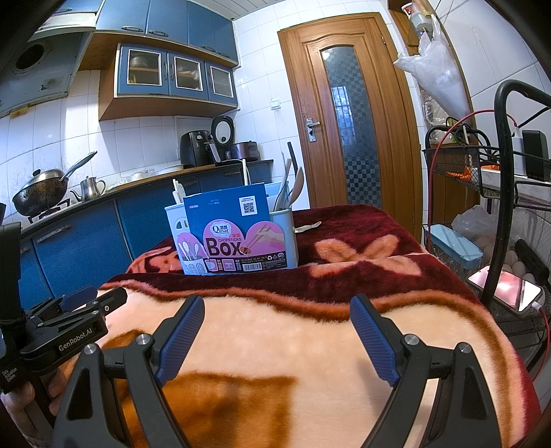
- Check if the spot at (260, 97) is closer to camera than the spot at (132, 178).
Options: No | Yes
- No
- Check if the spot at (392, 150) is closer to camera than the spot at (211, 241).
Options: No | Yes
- No
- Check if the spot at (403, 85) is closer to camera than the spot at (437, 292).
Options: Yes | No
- No
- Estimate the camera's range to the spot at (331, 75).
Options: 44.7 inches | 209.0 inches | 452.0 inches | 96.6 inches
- 44.7 inches
